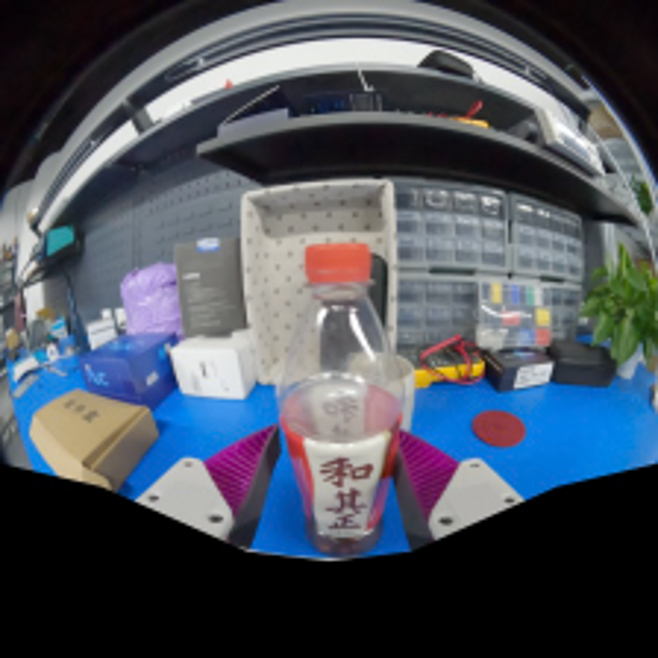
The estimated depth of the white box at pixel [212, 365] from the camera is 403mm.
From the viewpoint of this photo, the surface at [445, 462] is 95mm away.
Comparing the surface at [447, 371] with the surface at [483, 430], the object at greater depth is the surface at [447, 371].
In the real scene, the white perforated panel at pixel [277, 274] and the surface at [447, 371] are separated by 363mm, point to point.
In the depth comparison of the white perforated panel at pixel [277, 274] and the surface at [312, 427], the closer one is the surface at [312, 427].
The camera is separated from the surface at [398, 215] by 447mm.
The range from the camera to the surface at [500, 151] is 284mm.
The vector from the white box at pixel [212, 365] to the surface at [442, 342] has a length of 417mm.
